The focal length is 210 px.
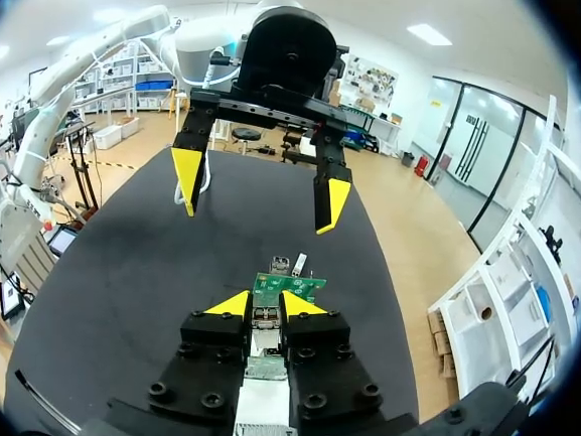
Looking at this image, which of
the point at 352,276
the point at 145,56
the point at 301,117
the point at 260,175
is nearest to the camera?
the point at 301,117

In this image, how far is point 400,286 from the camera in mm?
1404

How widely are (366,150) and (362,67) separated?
65.90 inches

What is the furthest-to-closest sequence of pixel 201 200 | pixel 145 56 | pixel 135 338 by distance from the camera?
pixel 145 56, pixel 201 200, pixel 135 338

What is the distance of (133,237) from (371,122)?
4316 mm

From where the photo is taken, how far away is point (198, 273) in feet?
1.047

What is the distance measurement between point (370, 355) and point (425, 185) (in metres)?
3.965

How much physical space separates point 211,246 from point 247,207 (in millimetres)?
141

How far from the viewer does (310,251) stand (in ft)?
1.388

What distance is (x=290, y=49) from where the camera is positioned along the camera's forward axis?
0.117 metres

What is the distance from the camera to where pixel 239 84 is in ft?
0.493

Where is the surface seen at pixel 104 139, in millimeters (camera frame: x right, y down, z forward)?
(-2396, -1038, 1827)

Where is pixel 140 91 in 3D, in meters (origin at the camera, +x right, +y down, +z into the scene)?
(-2.880, -2.520, 2.835)

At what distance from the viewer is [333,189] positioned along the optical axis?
149 mm

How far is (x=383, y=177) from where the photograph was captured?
116.32 inches

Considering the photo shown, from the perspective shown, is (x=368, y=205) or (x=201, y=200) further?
(x=368, y=205)

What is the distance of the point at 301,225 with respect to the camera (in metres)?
0.480

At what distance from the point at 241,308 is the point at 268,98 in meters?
0.150

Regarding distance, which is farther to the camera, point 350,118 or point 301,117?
point 350,118

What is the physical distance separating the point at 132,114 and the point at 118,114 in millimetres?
405

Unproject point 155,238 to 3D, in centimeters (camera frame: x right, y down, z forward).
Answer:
(-25.4, 3.9, 34.4)

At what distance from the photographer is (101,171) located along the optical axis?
1569mm

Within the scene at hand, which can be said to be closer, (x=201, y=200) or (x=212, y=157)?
(x=201, y=200)
